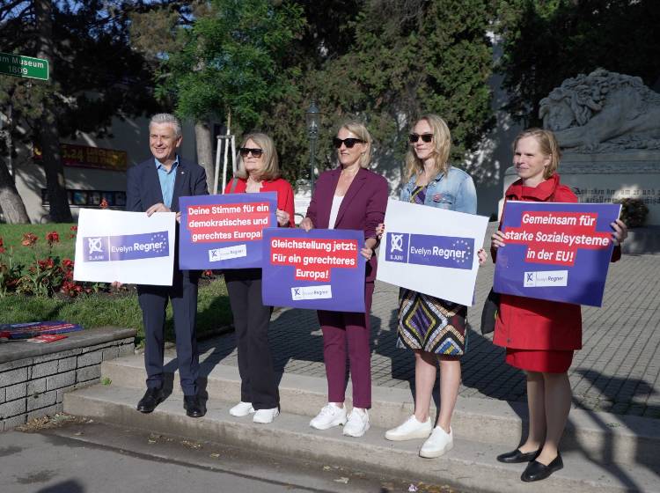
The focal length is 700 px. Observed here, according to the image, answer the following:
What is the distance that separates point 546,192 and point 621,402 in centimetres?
194

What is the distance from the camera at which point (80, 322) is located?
6961 millimetres

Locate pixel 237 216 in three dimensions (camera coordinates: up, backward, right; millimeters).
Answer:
(209, -4824, -638)

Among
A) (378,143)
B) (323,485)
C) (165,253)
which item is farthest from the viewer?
(378,143)

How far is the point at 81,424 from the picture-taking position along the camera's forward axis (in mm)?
5406

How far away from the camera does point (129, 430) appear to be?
5234mm

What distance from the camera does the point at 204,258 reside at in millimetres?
4848

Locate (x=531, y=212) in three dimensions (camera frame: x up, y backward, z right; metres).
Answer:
(0.19, -3.88, 1.11)

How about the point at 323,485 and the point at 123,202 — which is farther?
the point at 123,202

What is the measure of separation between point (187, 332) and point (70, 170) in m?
31.9

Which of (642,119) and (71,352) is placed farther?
(642,119)

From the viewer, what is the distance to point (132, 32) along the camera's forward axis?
84.1 feet

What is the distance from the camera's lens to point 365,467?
4.37m

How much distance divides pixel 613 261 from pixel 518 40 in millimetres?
26675

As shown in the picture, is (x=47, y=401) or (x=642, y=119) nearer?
(x=47, y=401)

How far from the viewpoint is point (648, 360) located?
20.3 ft

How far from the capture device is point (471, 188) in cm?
425

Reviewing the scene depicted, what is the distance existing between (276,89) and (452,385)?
705 inches

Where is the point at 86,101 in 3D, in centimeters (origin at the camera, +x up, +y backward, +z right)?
(592, -2869, -995)

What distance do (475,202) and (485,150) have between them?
30.6 meters

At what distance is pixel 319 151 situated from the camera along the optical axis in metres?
28.8

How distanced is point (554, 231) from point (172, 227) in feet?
8.47

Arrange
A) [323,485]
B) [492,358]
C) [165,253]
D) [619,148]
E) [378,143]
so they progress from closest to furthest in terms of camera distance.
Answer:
[323,485] < [165,253] < [492,358] < [619,148] < [378,143]
